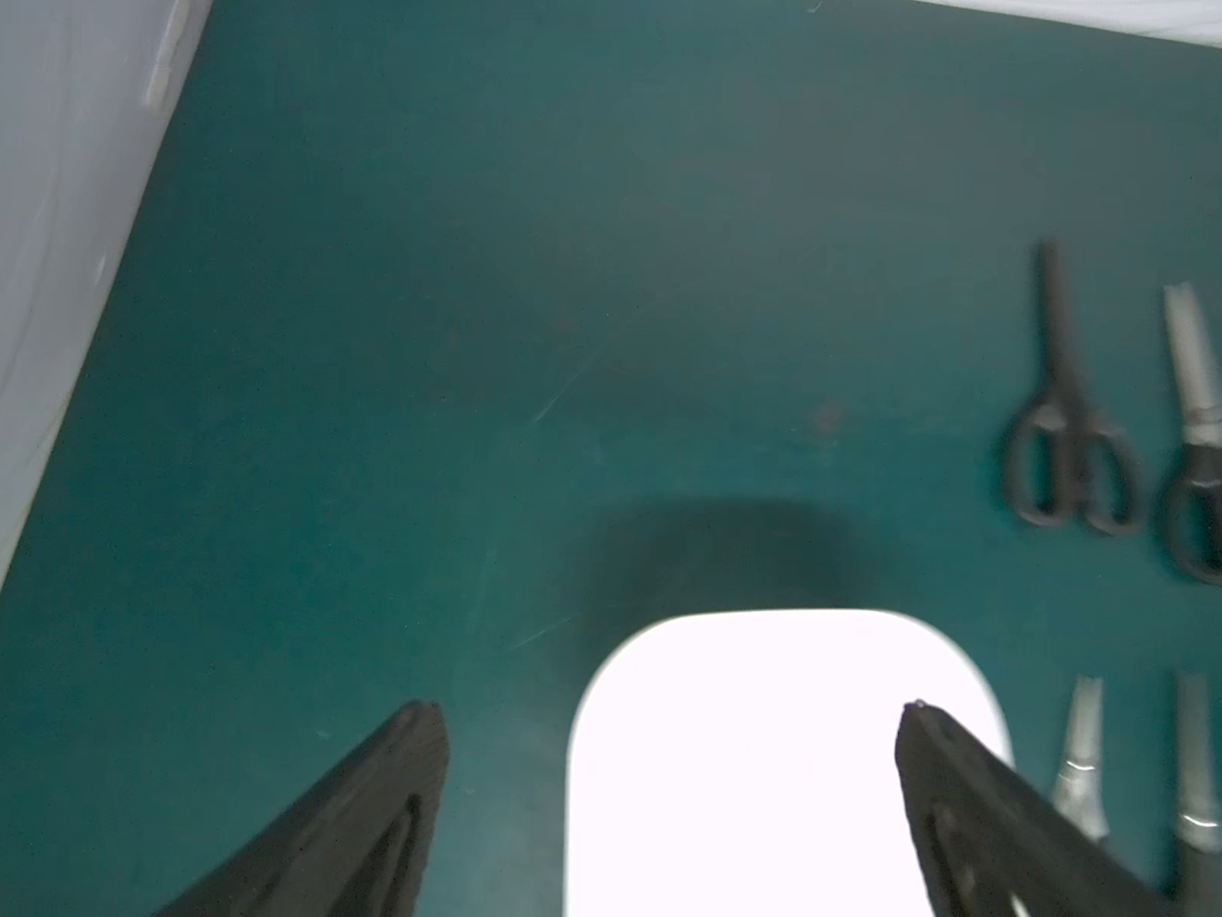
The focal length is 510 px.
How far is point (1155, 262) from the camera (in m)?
0.326
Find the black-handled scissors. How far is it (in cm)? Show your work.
Position in the image: (1059, 418)
Edge pixels: (1051, 239), (1074, 515)
Size in pixels = √((1074 − 1051)² + (515 − 239)²) = 277 px
Actual size ≈ 16.4 cm
Distance from the camera = focal length × actual size ÷ size in pixels = 510 × 16.4 ÷ 277 = 30.2 cm
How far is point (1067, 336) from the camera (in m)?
0.308
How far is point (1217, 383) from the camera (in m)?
0.309
